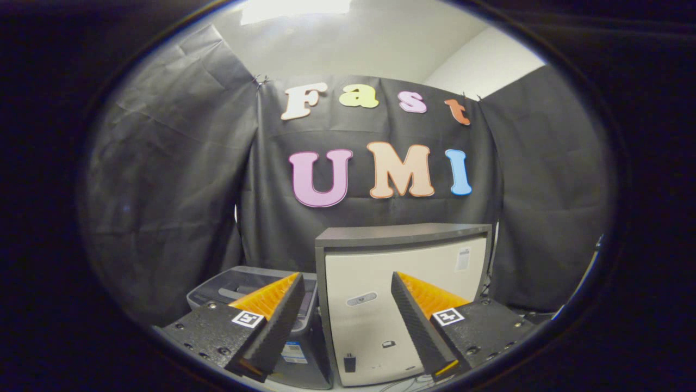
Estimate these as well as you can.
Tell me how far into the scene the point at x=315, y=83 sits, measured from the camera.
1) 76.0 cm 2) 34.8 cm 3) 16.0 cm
1) 76.0 cm

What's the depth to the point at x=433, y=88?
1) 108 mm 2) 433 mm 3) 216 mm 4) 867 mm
4) 867 mm

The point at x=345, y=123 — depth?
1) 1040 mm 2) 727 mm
2) 727 mm

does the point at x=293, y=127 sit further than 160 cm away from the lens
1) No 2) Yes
1) No

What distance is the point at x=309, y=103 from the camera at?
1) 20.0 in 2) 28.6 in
2) 28.6 in

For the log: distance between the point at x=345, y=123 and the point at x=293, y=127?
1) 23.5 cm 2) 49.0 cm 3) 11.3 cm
1) 23.5 cm

